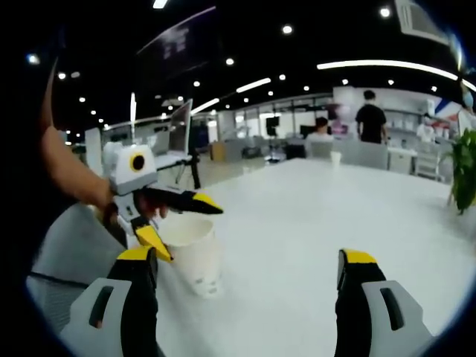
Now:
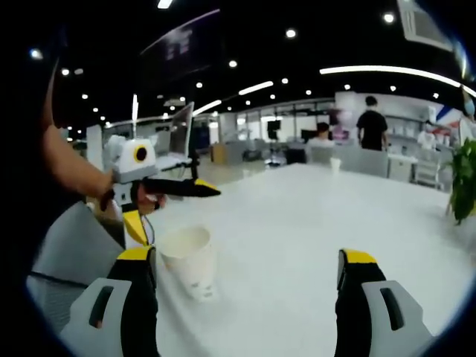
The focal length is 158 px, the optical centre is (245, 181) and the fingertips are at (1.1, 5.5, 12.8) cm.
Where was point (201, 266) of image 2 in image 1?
[204, 261]
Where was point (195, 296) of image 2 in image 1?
[199, 292]
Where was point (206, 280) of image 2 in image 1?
[210, 275]
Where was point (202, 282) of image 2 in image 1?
[206, 278]
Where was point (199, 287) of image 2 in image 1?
[204, 283]
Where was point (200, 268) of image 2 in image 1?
[204, 262]
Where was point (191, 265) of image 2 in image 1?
[194, 259]
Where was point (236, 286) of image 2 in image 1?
[240, 282]
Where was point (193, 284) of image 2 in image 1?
[197, 280]
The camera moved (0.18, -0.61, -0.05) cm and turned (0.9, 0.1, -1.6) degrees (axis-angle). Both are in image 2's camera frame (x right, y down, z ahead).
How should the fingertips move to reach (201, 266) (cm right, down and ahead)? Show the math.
In image 1: (204, 261)
Lens distortion: too large to triangulate
Depth: about 16.1 cm
Right of the camera: about -5.2 cm
Down from the camera: about 10.1 cm
Offset = (right, down, depth) - fingertips = (-5.2, 10.1, 16.1) - (1.1, 5.5, 12.8) = (-6.3, 4.6, 3.3) cm
Between the fingers? no
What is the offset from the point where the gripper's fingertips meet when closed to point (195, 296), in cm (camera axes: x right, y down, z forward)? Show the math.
In image 1: (199, 292)
Lens distortion: too large to triangulate
Depth: about 18.9 cm
Right of the camera: about -7.9 cm
Down from the camera: about 18.1 cm
Offset = (right, down, depth) - fingertips = (-7.9, 18.1, 18.9) - (1.1, 5.5, 12.8) = (-9.0, 12.6, 6.1) cm
Between the fingers? no
